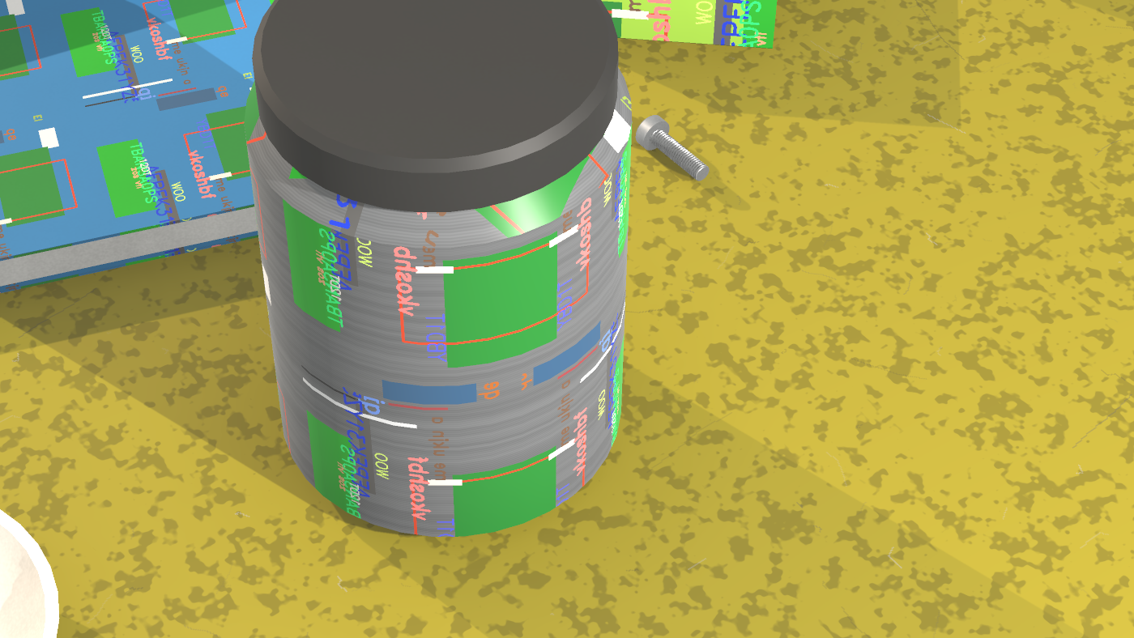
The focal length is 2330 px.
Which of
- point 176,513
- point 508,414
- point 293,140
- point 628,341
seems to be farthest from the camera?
point 628,341

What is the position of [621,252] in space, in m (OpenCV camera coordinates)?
(0.012, -0.015, 0.522)

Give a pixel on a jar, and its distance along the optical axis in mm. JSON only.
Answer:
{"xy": [443, 251], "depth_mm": 479}

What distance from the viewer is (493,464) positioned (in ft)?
1.743

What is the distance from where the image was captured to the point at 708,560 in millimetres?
552

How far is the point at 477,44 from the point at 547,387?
8.0 cm

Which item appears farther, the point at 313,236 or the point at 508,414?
the point at 508,414

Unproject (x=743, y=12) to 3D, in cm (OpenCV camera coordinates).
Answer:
(5.1, -8.8, 66.9)

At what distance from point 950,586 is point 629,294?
0.120 meters

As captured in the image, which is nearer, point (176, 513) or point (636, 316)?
point (176, 513)

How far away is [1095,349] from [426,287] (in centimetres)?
20.0

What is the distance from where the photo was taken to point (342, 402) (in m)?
0.523

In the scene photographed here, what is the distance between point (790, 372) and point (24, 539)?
194 millimetres

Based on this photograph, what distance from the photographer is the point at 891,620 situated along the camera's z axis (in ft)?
1.773

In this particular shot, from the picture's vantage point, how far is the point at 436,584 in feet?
1.793

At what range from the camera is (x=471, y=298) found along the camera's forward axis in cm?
49.0

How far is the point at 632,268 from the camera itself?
618 mm

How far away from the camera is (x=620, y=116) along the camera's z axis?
1.648 ft
